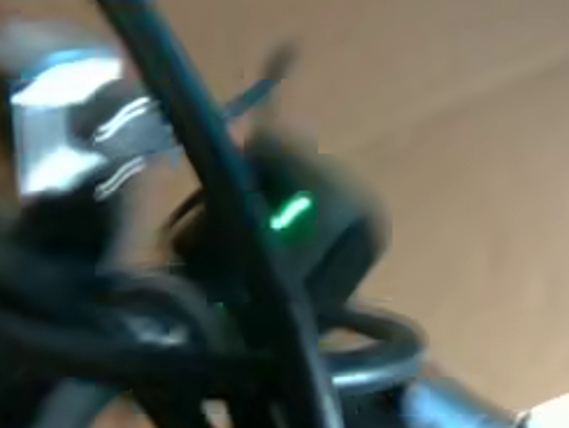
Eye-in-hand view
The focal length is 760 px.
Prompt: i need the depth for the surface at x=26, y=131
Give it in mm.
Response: 220 millimeters.

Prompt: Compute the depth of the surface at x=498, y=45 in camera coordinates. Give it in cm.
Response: 90.1 centimeters.

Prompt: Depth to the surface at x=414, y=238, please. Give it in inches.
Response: 37.1 inches.

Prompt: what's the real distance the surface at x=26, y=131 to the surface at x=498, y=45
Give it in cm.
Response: 77.6 centimeters.

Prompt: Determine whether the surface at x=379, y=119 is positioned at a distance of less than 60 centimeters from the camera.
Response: No.

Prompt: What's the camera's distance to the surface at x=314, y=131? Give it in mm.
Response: 934 millimeters.

